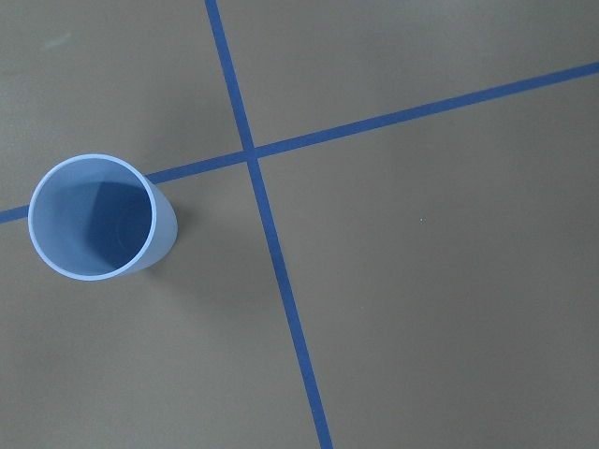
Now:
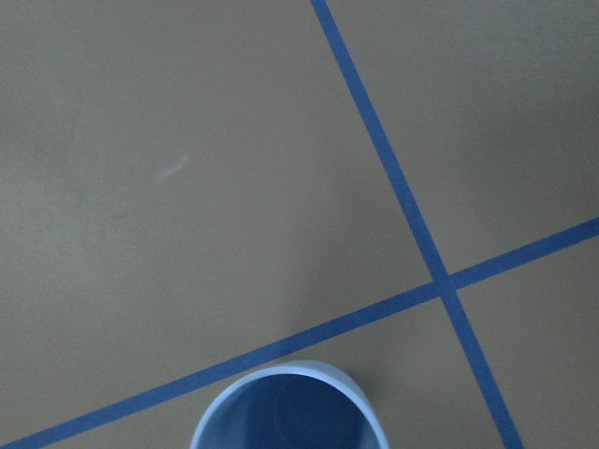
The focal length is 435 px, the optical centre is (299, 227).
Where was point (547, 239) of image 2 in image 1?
[325, 131]
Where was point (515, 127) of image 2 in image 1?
[318, 49]
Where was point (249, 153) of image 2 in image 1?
[120, 38]
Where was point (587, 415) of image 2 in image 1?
[328, 247]
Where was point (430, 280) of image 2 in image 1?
[241, 149]
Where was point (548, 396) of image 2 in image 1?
[306, 233]
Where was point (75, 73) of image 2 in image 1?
out of view
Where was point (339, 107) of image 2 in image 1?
[195, 13]
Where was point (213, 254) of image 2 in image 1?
[83, 112]
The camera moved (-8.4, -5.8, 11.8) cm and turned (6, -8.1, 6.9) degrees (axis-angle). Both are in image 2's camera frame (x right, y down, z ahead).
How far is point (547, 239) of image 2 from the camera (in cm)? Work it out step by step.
Same point in image 1: (325, 131)
Lens distortion: small
With the camera's turn undone = (325, 131) rotated by (-6, 8.1, -6.9) degrees = (377, 171)
Disparity in x = 377 - 547 = -170 px
Pixels from centre = 377 - 299 = 78 px
Depth = (focal length × move right - pixels from centre × move ahead) / disparity = (435 × (-8.4) - 78 × 11.8) / (-170) = (-3654 - 920.4) / (-170) = -4574.4 / (-170) = 26.9 cm
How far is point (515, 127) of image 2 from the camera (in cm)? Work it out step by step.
Same point in image 1: (318, 49)
Lens distortion: small
With the camera's turn undone = (318, 49) rotated by (-6, 8.1, -6.9) degrees = (360, 94)
Disparity in x = 360 - 515 = -155 px
Pixels from centre = 360 - 299 = 61 px
Depth = (focal length × move right - pixels from centre × move ahead) / disparity = (435 × (-8.4) - 61 × 11.8) / (-155) = (-3654 - 719.8) / (-155) = -4373.8 / (-155) = 28.2 cm
